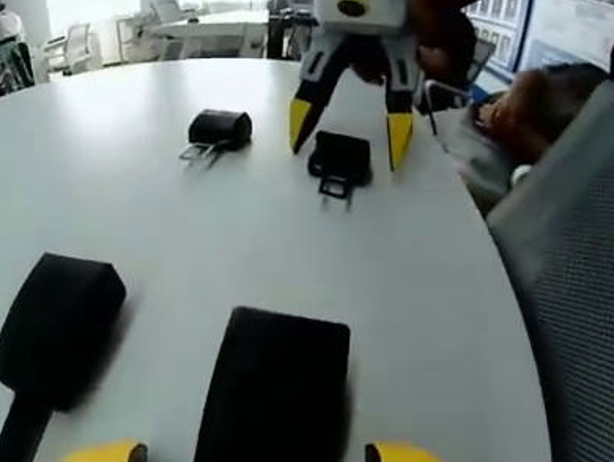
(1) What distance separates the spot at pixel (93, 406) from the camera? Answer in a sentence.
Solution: The spot at pixel (93, 406) lies at roughly 109 mm from the camera.
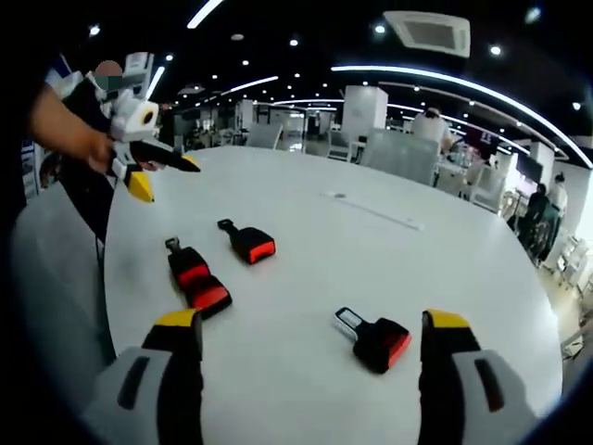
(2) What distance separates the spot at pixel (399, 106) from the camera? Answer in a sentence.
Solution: The spot at pixel (399, 106) lies at roughly 4797 mm from the camera.
